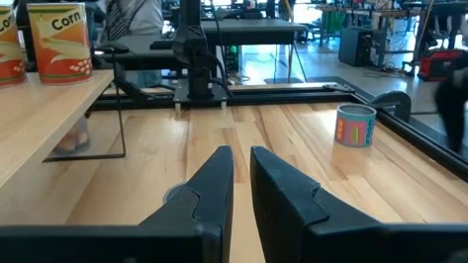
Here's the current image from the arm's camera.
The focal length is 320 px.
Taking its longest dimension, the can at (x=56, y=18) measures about 9.6 cm.
